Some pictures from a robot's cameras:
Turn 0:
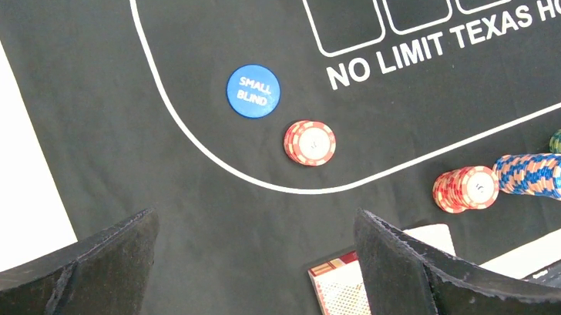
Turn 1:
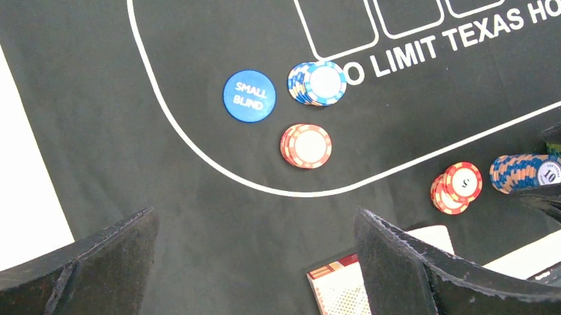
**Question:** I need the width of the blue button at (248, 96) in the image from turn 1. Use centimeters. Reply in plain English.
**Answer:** I'd say 4.9 cm.

